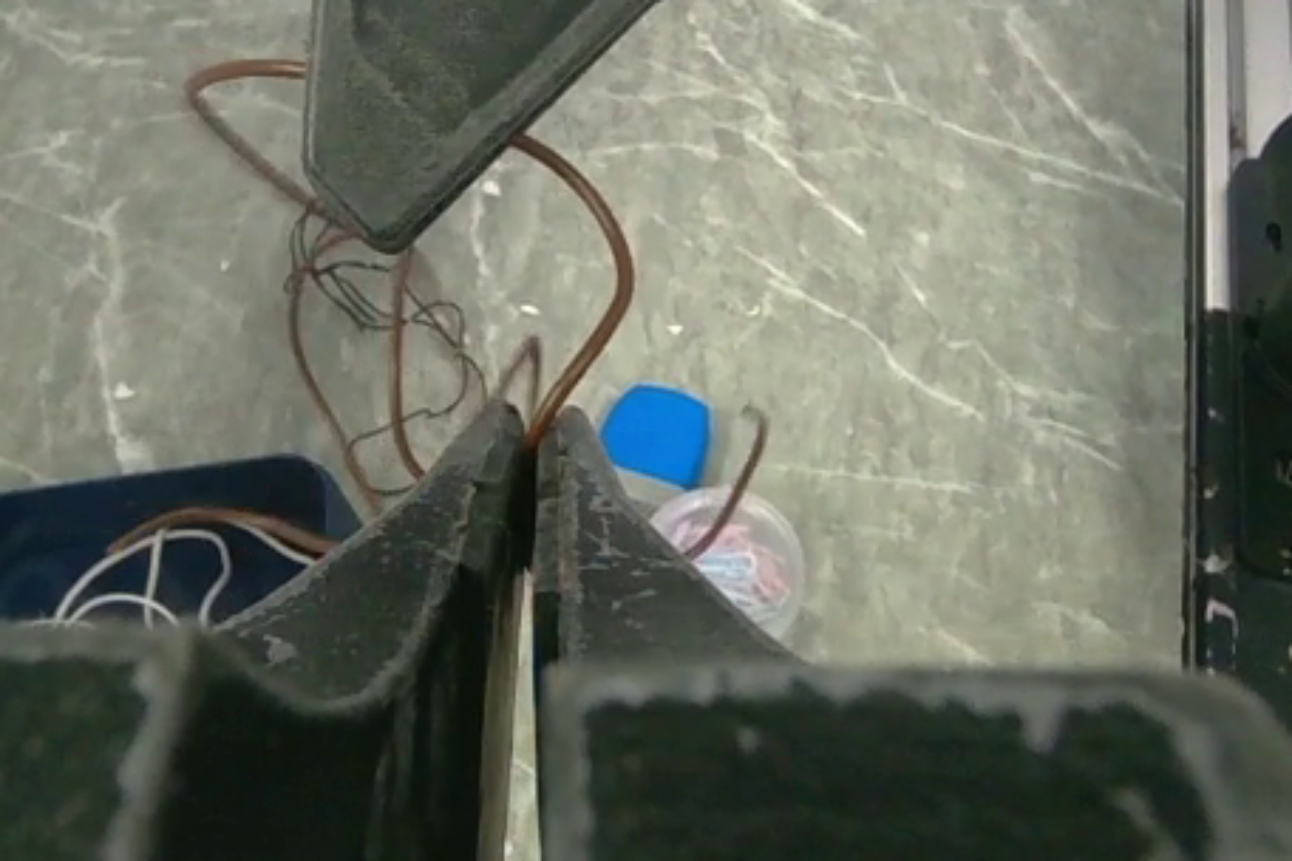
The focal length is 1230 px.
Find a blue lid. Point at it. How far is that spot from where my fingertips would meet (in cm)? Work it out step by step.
Where the fingertips would meet: pixel (535, 432), depth ≈ 14.9 cm
Blue lid: pixel (661, 423), depth ≈ 49.1 cm
Ahead = object depth - fingertip depth = 49.1 - 14.9 = 34.2 cm
Right of the fingertips ≈ 3.6 cm
Down from the fingertips ≈ 3.7 cm
Distance = √(ahead² + right² + down²) = √(34.2² + 3.6² + 3.7²) = 34.6 cm
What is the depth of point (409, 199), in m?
0.12
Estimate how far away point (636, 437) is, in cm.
48.9
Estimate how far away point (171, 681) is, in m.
0.03
